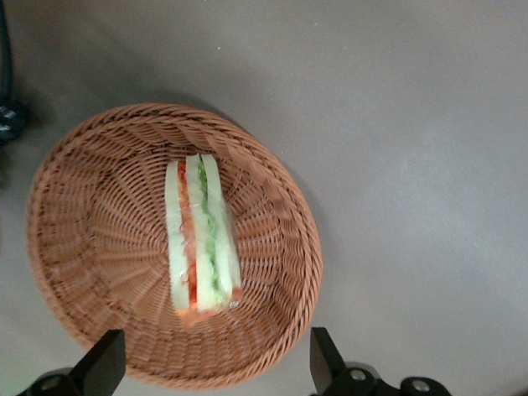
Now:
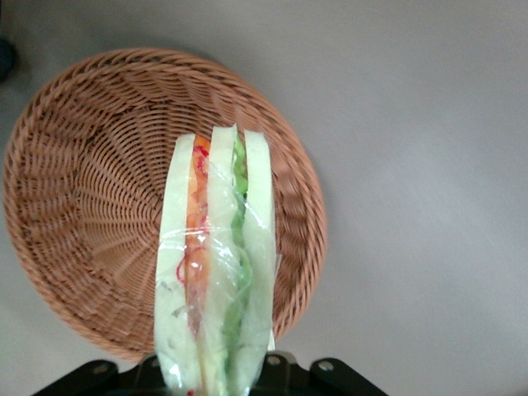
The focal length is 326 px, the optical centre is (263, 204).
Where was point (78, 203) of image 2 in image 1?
[93, 242]
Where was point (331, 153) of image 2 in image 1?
[320, 178]
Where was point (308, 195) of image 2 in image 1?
[300, 220]
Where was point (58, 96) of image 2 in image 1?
[69, 151]
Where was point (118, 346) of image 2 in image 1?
[140, 372]
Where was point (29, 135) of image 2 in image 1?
[46, 187]
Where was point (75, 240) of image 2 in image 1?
[94, 275]
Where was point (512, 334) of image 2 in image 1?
[506, 329]
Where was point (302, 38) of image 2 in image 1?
[284, 77]
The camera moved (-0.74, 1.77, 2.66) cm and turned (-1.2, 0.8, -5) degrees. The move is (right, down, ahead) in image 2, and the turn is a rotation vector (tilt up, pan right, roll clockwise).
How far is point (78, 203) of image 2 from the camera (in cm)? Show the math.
Match in image 1: (93, 242)
Lens distortion: small
Corrected for the turn = (93, 242) rotated by (1.2, -0.8, 5) degrees = (85, 220)
Shift in y = 220 - 203 = 17 px
Pixels from centre = 220 - 204 = 16 px
Depth = (focal length · move down - pixels from centre · move ahead) / shift = (326 · 1.77 - 16 · 2.66) / 17 = (577.02 - 42.56) / 17 = 534.46 / 17 = 31.4 cm
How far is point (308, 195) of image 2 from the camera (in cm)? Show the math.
Match in image 1: (300, 220)
Lens distortion: small
Corrected for the turn = (300, 220) rotated by (1.2, -0.8, 5) degrees = (294, 216)
Shift in y = 216 - 195 = 21 px
Pixels from centre = 216 - 204 = 12 px
Depth = (focal length · move down - pixels from centre · move ahead) / shift = (326 · 1.77 - 12 · 2.66) / 21 = (577.02 - 31.92) / 21 = 545.1 / 21 = 26.0 cm
